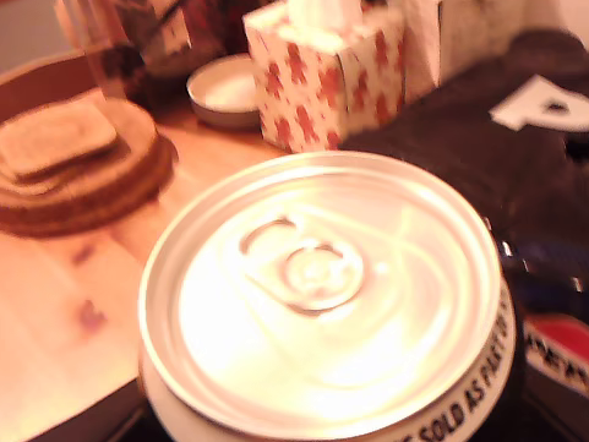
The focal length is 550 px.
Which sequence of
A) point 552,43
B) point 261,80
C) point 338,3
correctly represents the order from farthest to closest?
point 261,80
point 338,3
point 552,43

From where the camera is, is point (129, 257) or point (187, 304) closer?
point (187, 304)

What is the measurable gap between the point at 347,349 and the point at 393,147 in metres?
0.285

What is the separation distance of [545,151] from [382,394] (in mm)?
301

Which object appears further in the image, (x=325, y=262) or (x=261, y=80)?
(x=261, y=80)

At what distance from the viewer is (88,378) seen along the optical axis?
0.389 metres

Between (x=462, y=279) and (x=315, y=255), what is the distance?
24 millimetres

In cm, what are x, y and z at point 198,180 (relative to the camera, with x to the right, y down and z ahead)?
(-9.3, -3.9, 55.2)

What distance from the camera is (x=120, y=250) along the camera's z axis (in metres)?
0.487

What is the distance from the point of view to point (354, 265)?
90mm

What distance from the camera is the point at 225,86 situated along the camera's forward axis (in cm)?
66.6

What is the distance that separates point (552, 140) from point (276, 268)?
11.90 inches

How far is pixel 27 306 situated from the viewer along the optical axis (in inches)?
17.69

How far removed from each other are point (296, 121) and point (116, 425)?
1.514 ft

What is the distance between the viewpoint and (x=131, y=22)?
2.195 ft

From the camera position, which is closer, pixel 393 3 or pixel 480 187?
pixel 480 187

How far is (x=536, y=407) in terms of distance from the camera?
0.318 ft

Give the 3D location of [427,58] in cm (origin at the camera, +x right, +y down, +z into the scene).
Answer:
(11.8, -14.4, 49.1)

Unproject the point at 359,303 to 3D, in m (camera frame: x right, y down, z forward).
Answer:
(0.010, 0.013, 0.085)

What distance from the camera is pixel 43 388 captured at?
0.388 meters

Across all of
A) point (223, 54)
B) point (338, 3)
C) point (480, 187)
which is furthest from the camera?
point (223, 54)

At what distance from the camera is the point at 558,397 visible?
0.098 metres

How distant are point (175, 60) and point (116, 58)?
63 mm
